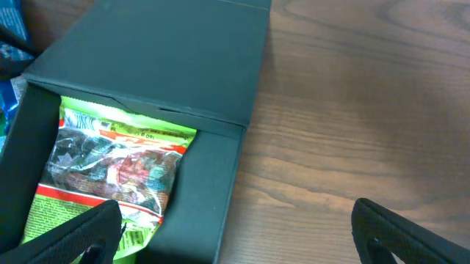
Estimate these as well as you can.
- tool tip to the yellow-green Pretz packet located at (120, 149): 0.195 m
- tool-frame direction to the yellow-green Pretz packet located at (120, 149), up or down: down
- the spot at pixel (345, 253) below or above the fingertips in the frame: below
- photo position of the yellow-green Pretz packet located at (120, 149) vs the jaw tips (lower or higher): higher
